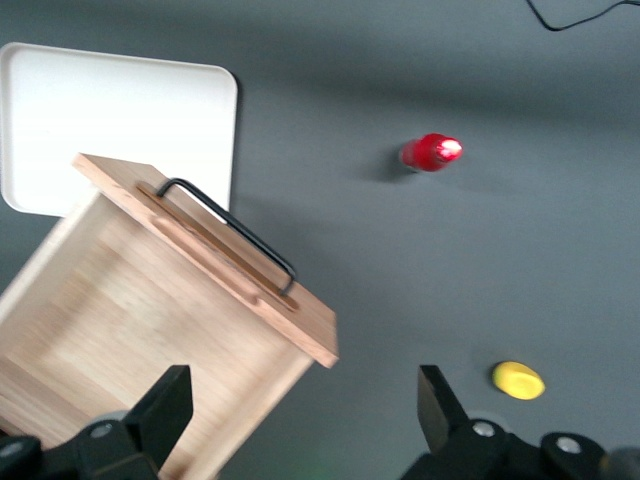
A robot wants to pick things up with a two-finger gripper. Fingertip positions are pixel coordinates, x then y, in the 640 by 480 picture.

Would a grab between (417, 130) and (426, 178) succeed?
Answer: No

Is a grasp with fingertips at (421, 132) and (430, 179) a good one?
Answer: No

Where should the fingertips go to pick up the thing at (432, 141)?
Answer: [[434, 127], [441, 175]]

